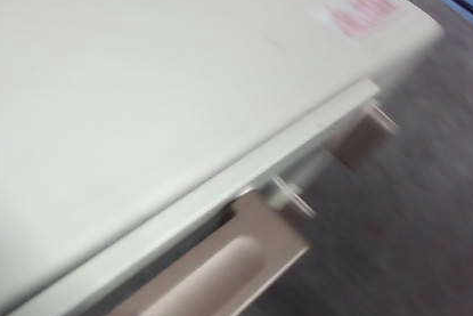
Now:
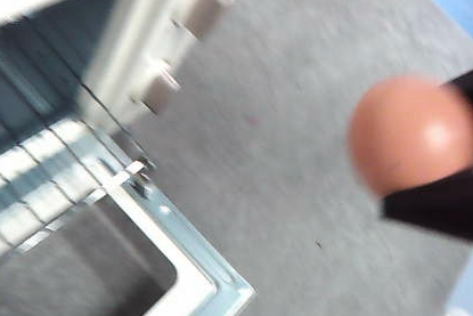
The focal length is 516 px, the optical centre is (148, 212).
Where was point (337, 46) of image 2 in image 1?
[460, 139]
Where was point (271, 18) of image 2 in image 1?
[384, 115]
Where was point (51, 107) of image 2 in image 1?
hidden
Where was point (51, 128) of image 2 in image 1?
hidden
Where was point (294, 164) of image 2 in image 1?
[431, 280]
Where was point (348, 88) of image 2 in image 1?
out of view
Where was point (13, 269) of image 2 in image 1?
out of view
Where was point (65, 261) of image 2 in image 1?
out of view
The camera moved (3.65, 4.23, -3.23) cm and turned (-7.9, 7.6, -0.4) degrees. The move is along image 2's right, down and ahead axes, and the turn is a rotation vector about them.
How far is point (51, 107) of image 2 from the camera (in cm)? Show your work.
Match in image 1: hidden, so can't triangulate
Estimated depth ~ 38.2 cm
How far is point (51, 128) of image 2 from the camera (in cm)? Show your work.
Match in image 1: hidden, so can't triangulate
Estimated depth ~ 37.6 cm
